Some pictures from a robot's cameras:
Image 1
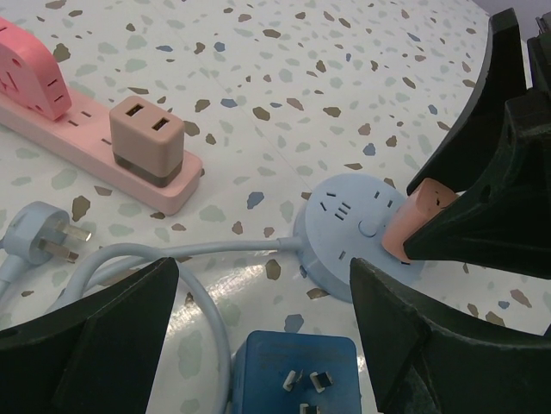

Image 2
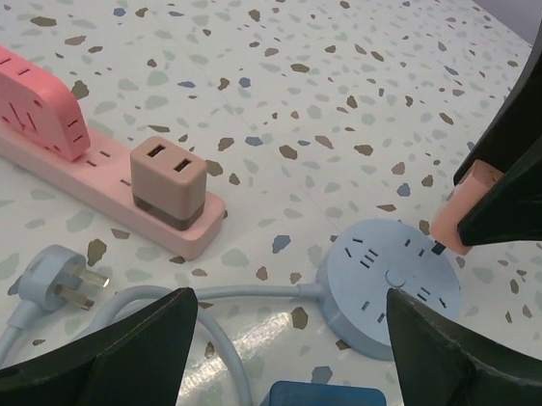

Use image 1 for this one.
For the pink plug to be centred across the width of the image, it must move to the left.
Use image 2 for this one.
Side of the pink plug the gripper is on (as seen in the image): right
